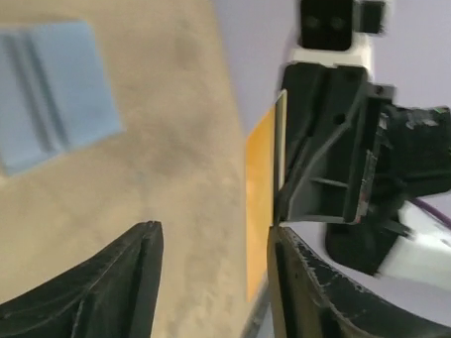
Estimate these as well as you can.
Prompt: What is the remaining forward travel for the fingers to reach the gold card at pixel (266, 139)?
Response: That'd be 4.9 centimeters.

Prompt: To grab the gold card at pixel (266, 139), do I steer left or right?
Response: It's right for the gold card at pixel (266, 139).

